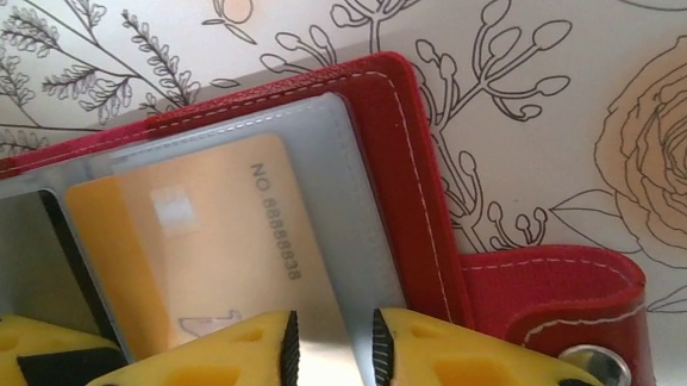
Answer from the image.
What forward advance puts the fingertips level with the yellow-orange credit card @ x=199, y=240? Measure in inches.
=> 0.4 in
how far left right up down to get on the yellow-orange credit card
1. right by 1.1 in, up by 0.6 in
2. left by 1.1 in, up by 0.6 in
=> 2
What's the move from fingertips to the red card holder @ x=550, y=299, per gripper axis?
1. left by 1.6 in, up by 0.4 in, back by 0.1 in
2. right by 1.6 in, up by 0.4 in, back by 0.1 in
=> 2
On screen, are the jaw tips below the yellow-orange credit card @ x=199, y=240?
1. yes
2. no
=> 1
